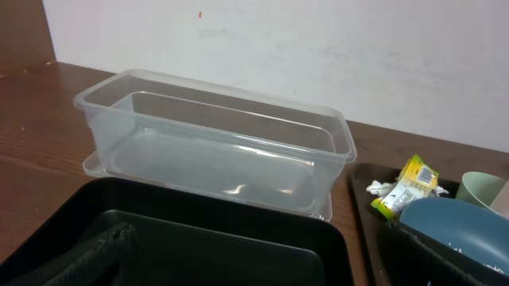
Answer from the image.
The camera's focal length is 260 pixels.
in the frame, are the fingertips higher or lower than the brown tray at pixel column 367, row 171 The fingertips are lower in the frame.
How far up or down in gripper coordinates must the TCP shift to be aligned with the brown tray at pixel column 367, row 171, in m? Shift 0.161 metres down.
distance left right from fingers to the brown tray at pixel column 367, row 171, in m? Maybe 0.185 metres right.
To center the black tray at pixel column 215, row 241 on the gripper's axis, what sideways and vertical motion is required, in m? Move 0.044 metres left and 0.145 metres down.
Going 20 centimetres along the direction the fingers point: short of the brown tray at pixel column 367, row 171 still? Yes.
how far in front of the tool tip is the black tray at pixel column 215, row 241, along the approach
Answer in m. About 0.131 metres.
